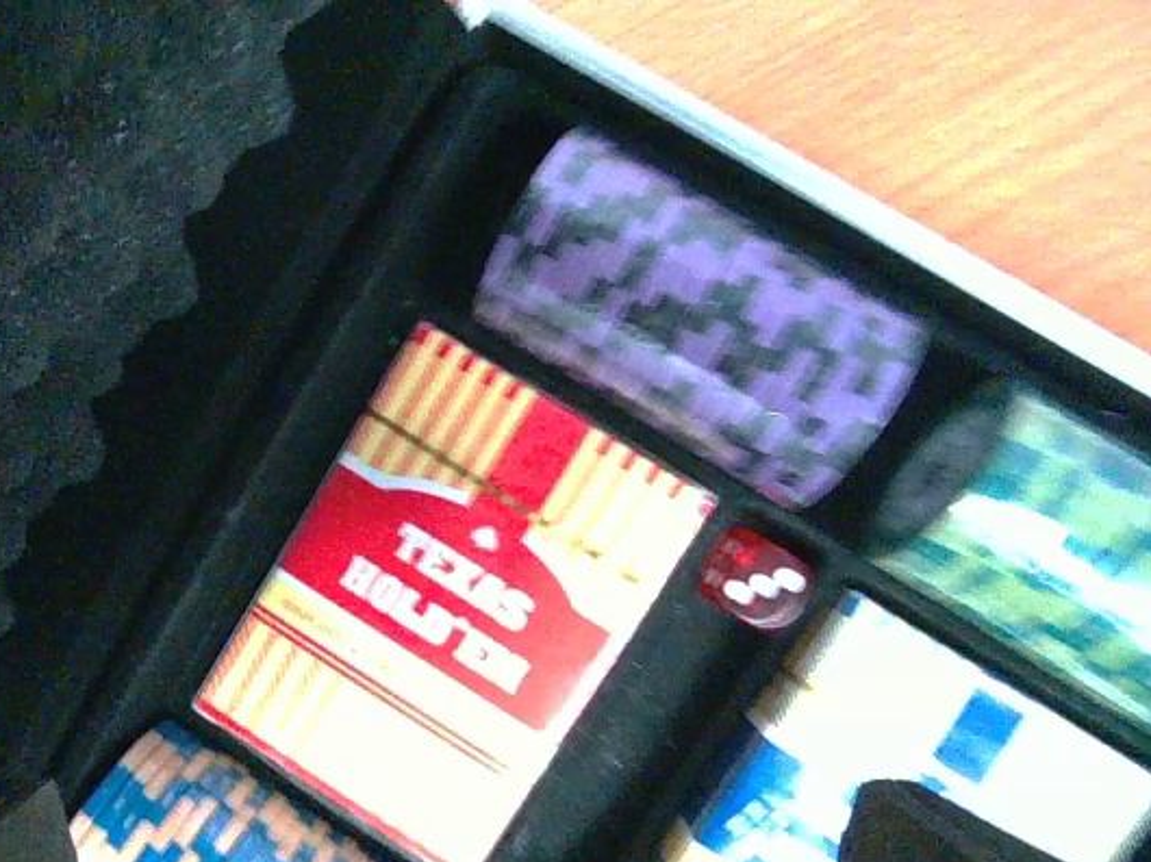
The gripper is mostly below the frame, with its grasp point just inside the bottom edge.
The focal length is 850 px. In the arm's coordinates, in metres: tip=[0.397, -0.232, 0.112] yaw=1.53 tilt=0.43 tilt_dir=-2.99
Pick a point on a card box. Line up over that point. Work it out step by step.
Card box: pixel (459, 598)
Spot straight below the gripper: (488, 699)
Error right in the picture ~ -0.006 m
Error up in the picture ~ 0.020 m
Picture right, in the arm's axes = (cos(yaw), sin(yaw)) = (cos(1.53), sin(1.53)) = (0.041, 0.999)
Picture up, in the arm's axes = (-sin(yaw), cos(yaw)) = (-0.999, 0.041)
Move = error right * picture right + error up * picture up = -0.006 * (0.041, 0.999) + 0.020 * (-0.999, 0.041) = (-0.020, -0.005) m
New position = tip + move = (0.397, -0.232) + (-0.020, -0.005) = (0.377, -0.237) m
Distance to move = sqrt((-0.020)**2 + (-0.005)**2) = 0.021 m
Lined up before moving (within 0.02 m)? 0.021 >= 0.02, so no
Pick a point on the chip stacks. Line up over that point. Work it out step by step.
Chip stacks: pixel (698, 305)
Spot straight below the gripper: (488, 699)
Error right in the picture ~ 0.036 m
Error up in the picture ~ 0.071 m
Picture right, in the arm's axes = (cos(yaw), sin(yaw)) = (cos(1.53), sin(1.53)) = (0.041, 0.999)
Picture up, in the arm's axes = (-sin(yaw), cos(yaw)) = (-0.999, 0.041)
Move = error right * picture right + error up * picture up = 0.036 * (0.041, 0.999) + 0.071 * (-0.999, 0.041) = (-0.069, 0.039) m
New position = tip + move = (0.397, -0.232) + (-0.069, 0.039) = (0.328, -0.193) m
Distance to move = sqrt((-0.069)**2 + 0.039**2) = 0.079 m
Lined up before moving (within 0.02 m)? 0.079 >= 0.02, so no
